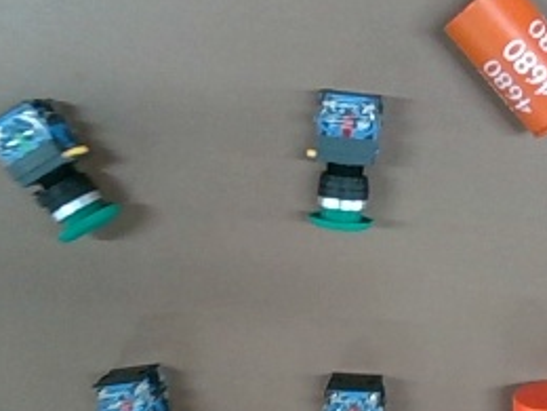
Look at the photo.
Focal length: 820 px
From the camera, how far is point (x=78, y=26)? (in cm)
50.2 cm.
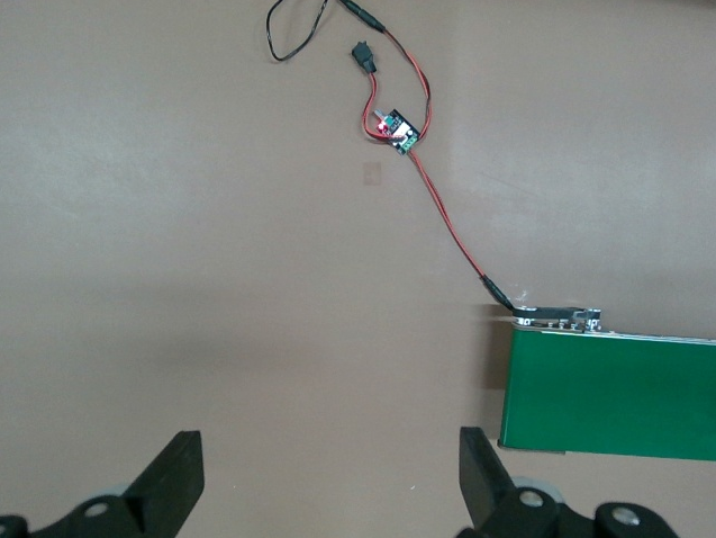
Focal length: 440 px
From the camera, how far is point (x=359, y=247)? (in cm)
57.8 cm.
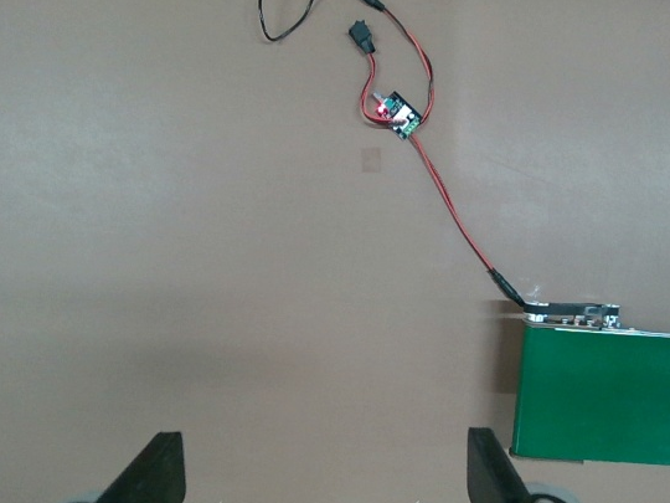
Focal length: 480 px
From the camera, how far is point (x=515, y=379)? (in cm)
59.4 cm.
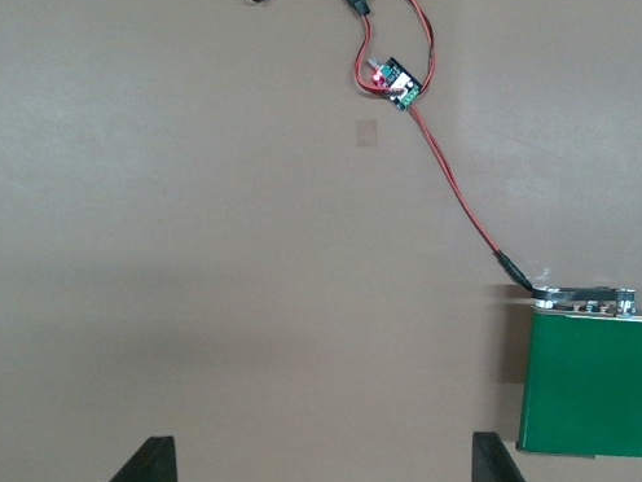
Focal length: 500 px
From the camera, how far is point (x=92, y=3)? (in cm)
56.7 cm.
